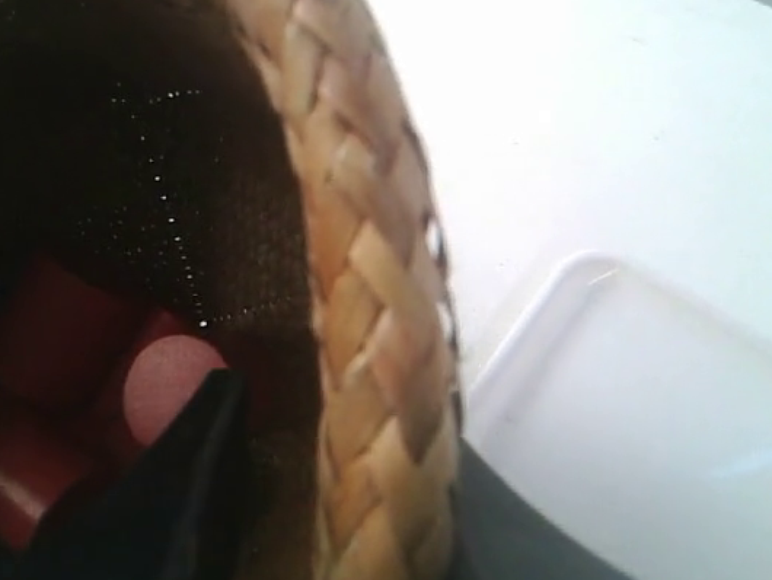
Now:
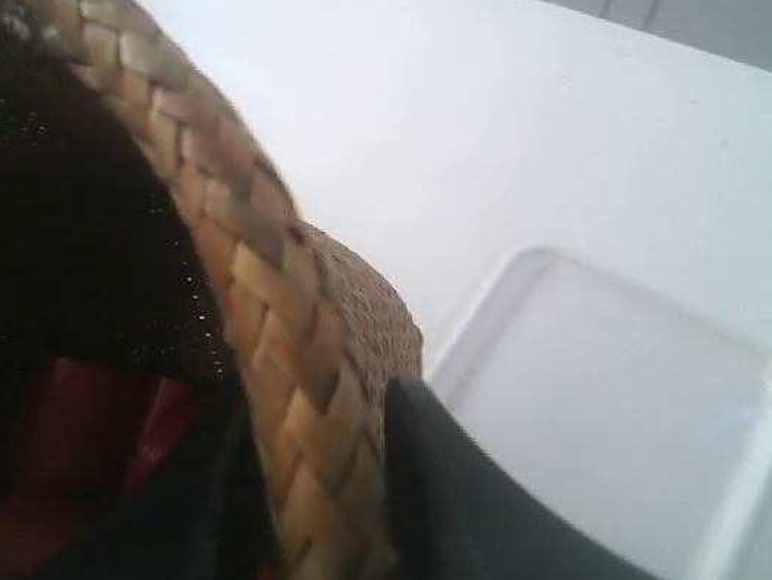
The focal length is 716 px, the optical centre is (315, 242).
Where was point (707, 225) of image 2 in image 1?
out of view
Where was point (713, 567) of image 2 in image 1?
out of view
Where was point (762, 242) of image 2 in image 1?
out of view
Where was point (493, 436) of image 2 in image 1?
[575, 494]
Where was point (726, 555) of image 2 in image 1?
out of view
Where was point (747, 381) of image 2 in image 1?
out of view
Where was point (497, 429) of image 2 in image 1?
[581, 484]
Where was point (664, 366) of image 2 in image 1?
out of view
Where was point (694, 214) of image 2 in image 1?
out of view
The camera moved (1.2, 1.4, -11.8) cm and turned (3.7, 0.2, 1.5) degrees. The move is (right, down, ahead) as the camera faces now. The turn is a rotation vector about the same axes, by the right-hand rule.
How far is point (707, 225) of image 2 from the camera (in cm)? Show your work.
Match in image 1: out of view, so can't triangulate
Depth by eye ≈ 50.5 cm
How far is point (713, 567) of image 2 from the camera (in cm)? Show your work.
Match in image 1: out of view, so can't triangulate
Depth by eye ≈ 39.4 cm
